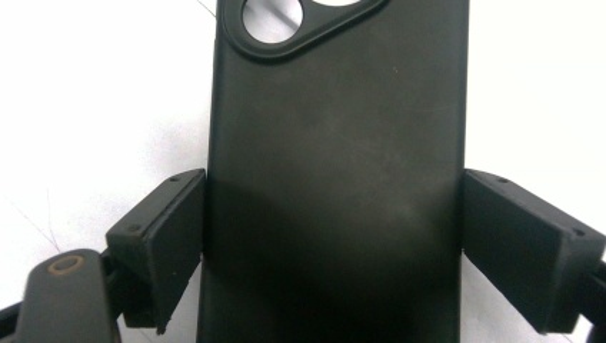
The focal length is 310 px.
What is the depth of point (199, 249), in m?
0.083
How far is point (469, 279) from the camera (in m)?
0.092
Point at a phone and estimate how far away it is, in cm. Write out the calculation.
Position in the image: (330, 242)
Opposite edges: (209, 167), (461, 175)
Span in pixels = √((461 - 209)² + (175 - 167)²) = 252 px
True span ≈ 6.7 cm
Depth = focal length × true span / span in pixels = 310 × 6.7 / 252 = 8.2 cm
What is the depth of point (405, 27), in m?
0.083
